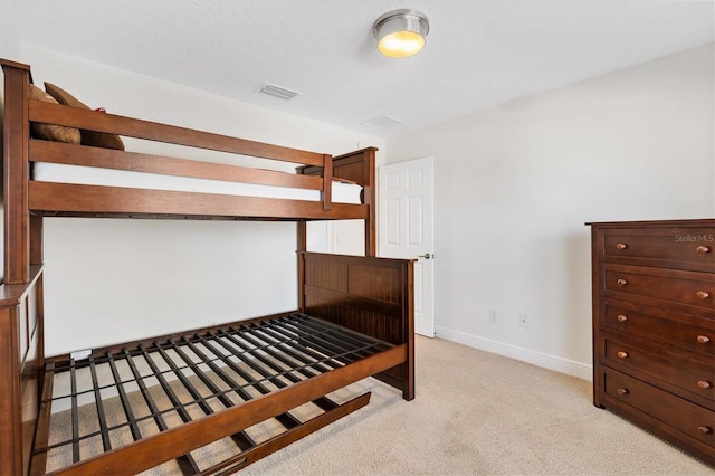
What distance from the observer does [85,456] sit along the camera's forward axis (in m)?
1.59

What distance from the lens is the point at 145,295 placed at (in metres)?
2.30

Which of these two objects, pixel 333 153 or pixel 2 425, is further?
pixel 333 153

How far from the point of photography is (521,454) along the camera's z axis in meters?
1.61

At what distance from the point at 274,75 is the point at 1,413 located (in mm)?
2254

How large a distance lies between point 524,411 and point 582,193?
1.66 meters

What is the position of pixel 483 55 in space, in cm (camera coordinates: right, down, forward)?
(82, -119, 209)

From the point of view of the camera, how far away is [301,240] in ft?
10.1

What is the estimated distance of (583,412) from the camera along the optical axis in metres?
1.99

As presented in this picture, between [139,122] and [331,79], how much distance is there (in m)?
1.46

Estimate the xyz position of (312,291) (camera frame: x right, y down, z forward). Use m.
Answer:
(-0.41, 0.48, 2.90)

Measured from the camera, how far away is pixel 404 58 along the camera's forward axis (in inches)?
84.0

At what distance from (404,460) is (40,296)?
2166mm

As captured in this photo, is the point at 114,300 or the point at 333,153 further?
the point at 333,153

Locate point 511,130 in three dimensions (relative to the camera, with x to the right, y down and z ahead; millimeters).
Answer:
(1383, -971, 2896)

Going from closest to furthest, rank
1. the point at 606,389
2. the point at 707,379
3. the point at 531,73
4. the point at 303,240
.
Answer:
the point at 707,379
the point at 606,389
the point at 531,73
the point at 303,240

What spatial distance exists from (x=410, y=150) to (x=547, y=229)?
1731 mm

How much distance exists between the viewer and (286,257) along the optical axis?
3.03 m

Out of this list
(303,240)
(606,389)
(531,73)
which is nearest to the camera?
(606,389)

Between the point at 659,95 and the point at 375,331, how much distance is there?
8.18 feet

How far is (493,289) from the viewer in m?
3.03

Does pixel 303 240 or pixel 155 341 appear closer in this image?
pixel 155 341

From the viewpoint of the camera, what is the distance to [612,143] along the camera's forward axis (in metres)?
2.35
